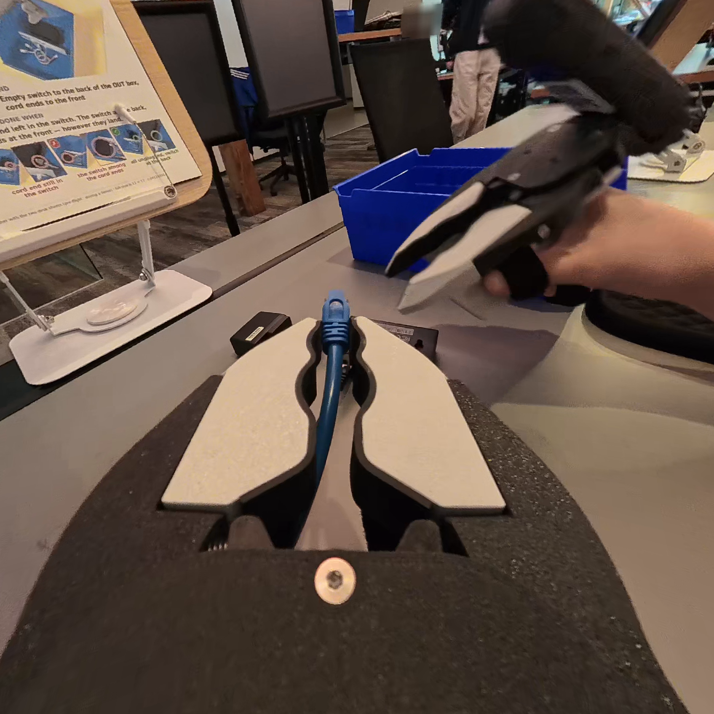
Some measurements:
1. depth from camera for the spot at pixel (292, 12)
739 millimetres.
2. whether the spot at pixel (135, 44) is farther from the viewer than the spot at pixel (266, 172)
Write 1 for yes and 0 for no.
0
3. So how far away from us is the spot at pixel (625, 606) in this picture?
55 millimetres.
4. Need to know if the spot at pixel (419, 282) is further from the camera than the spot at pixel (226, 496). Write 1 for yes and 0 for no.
1
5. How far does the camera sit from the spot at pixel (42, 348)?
391 millimetres.
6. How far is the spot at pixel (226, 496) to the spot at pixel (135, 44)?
492 millimetres.
